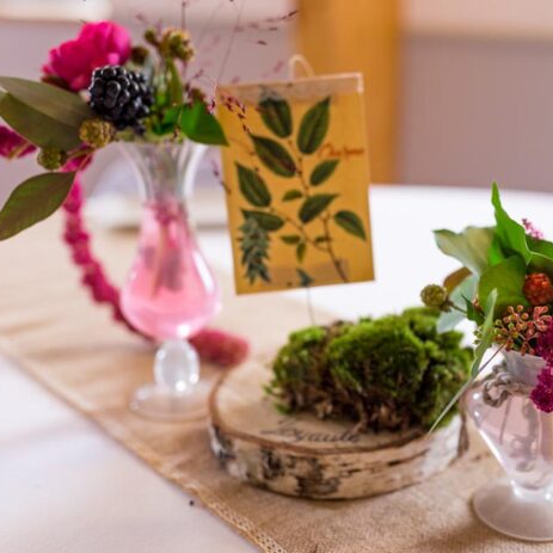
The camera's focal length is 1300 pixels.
will need to grip the clear glass vase at (170, 281), how wide is it
Give it in centimetres. Digits only. 5.0
Check whether the paper card at (297, 182) measures more than 5 cm from side to side. True or false? True.
How much does the moss clump at (372, 370) measure along its longest side, in centimetres? Digits only. 9.8
